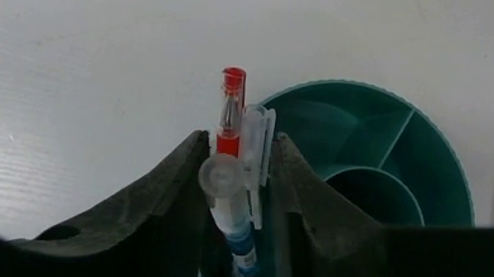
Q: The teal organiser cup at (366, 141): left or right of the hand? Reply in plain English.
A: To line up with the teal organiser cup at (366, 141), the gripper must shift right.
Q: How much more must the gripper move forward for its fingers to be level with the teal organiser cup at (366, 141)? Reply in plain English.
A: To be level with the teal organiser cup at (366, 141), the gripper must still advance 0.079m.
